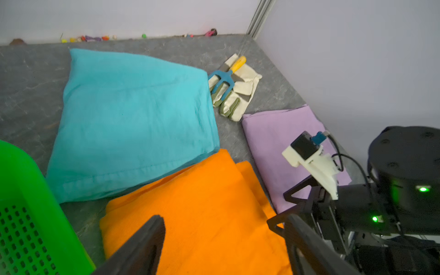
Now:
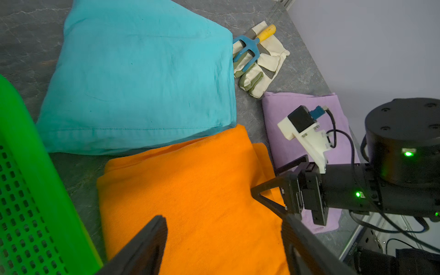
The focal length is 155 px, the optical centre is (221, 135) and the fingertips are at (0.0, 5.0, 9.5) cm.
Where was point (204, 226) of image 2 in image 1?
[200, 248]
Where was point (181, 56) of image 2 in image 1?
[164, 100]
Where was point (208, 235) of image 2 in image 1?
[205, 256]
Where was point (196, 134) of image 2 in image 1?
[185, 164]
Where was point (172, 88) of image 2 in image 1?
[159, 128]
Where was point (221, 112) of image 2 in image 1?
[205, 141]
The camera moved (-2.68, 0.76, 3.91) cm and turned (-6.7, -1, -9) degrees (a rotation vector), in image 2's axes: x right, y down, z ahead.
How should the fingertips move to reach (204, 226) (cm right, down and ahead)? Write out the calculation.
Match in image 1: (200, 248)
Lens distortion: small, but non-square pixels can throw off triangulation
Depth ~ 21.7 cm
Right of the camera ~ -2.4 cm
Down from the camera ~ 12.0 cm
Offset = (right, down, depth) - fingertips = (-2.4, 12.0, 21.7) - (0.0, 5.0, 9.5) = (-2.4, 7.0, 12.2) cm
Would closing now pinch that exact spot? no
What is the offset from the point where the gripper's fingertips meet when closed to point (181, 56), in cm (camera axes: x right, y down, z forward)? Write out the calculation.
Match in image 1: (164, 100)
Lens distortion: small, but non-square pixels can throw off triangulation
Depth ~ 27.3 cm
Right of the camera ~ -7.2 cm
Down from the camera ~ -13.1 cm
Offset = (right, down, depth) - fingertips = (-7.2, -13.1, 27.3) - (0.0, 5.0, 9.5) = (-7.2, -18.1, 17.8) cm
Would closing now pinch that exact spot? no
